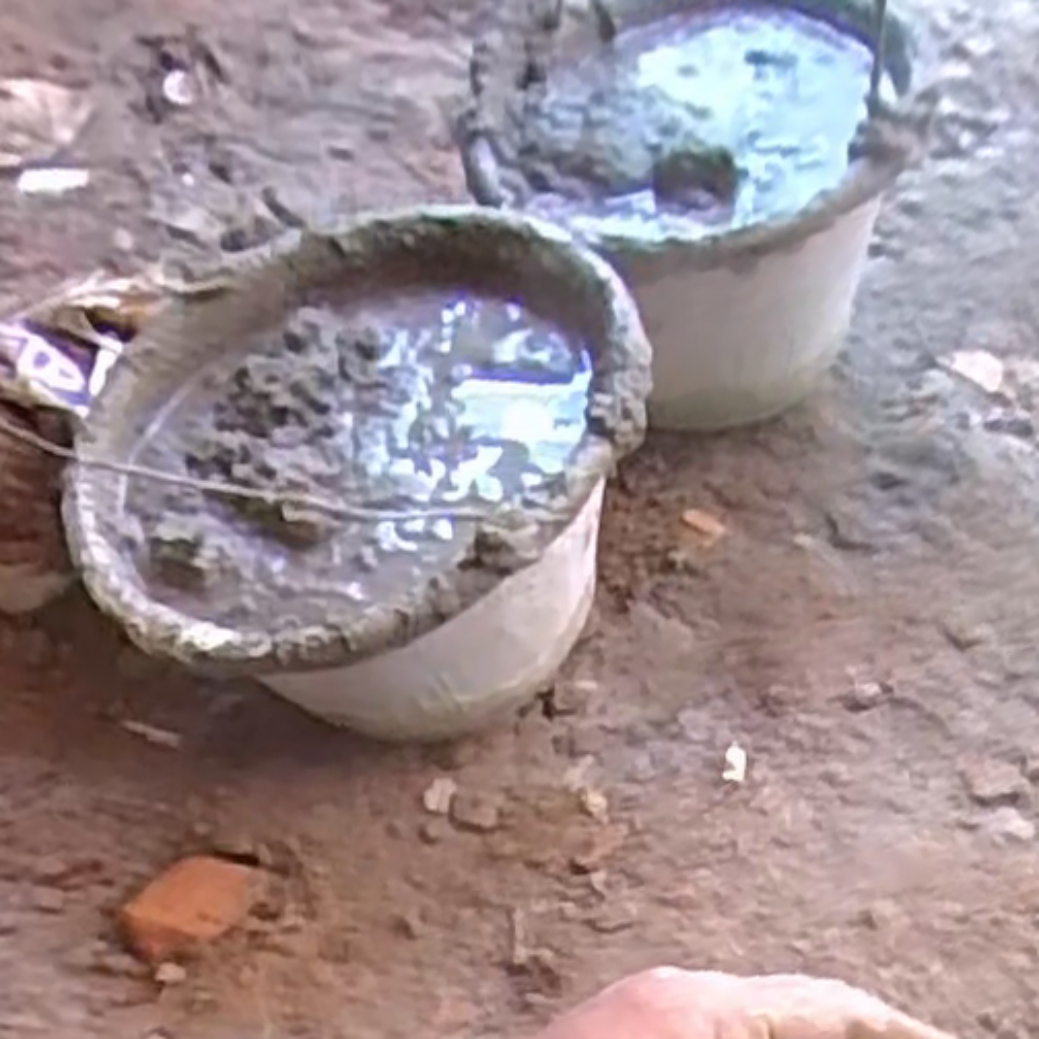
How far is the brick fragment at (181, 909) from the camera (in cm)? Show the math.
Edges: (129, 949), (257, 868)
Real size ≈ 6.6 cm
Apparent size = √((257 − 129)² + (949 − 868)²) = 151 px
Focal length ≈ 1440 px
Distance from the camera = focal length × real size / apparent size = 1440 × 6.6 / 151 = 62.9 cm
